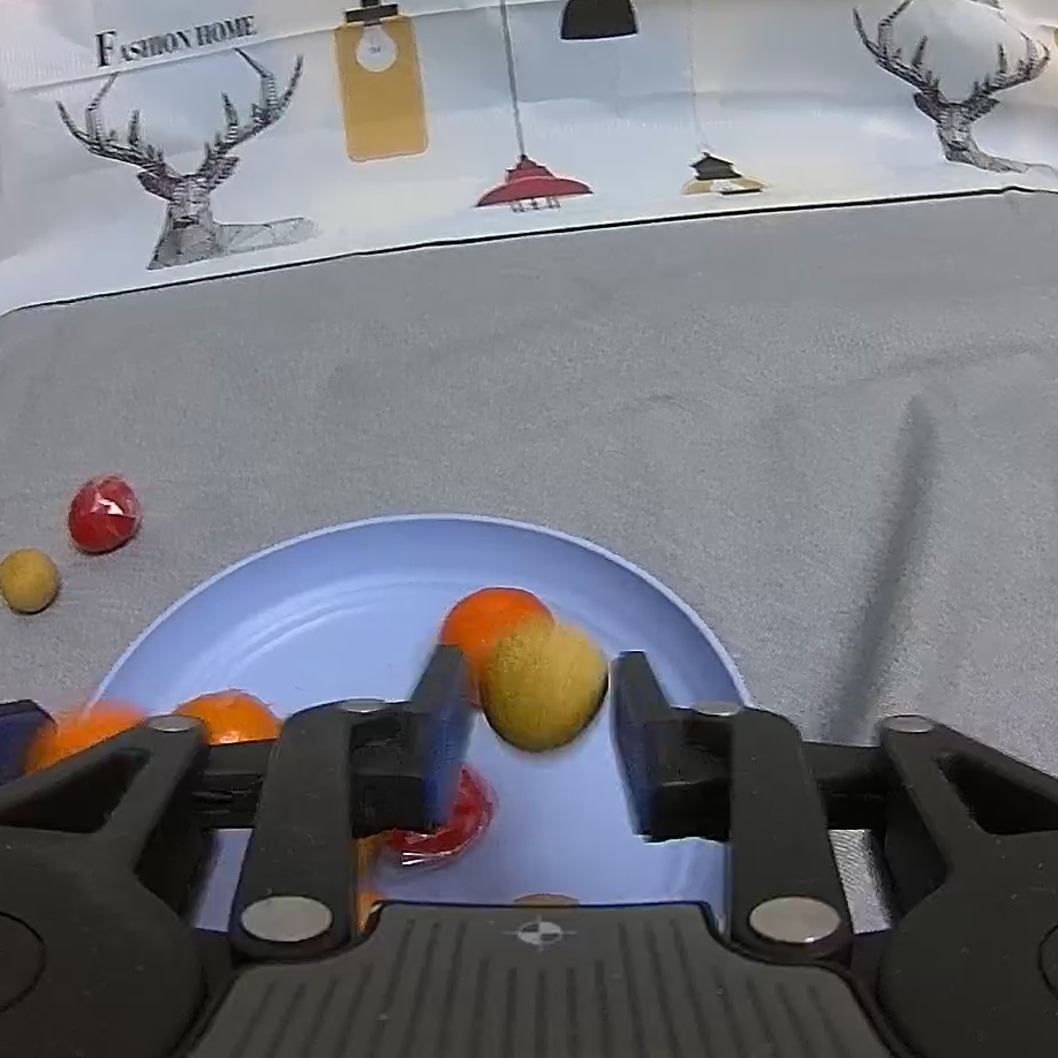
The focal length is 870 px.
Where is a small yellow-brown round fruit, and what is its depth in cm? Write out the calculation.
Pixel: (548, 674)
Edge pixels: (534, 752), (554, 622)
Size in the image = sqrt((554 - 534)**2 + (752 - 622)**2) = 132 px
Real size ~ 2.3 cm
Depth = focal length * real size / size in the image = 870 * 2.3 / 132 = 15.2 cm
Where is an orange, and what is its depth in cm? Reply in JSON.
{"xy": [234, 716], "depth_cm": 20.3}
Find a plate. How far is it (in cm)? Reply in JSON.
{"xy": [335, 612], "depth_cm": 29.0}
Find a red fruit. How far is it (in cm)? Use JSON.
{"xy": [105, 508], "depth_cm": 32.3}
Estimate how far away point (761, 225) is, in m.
0.539
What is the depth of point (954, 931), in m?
0.052
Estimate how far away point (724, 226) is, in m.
0.538
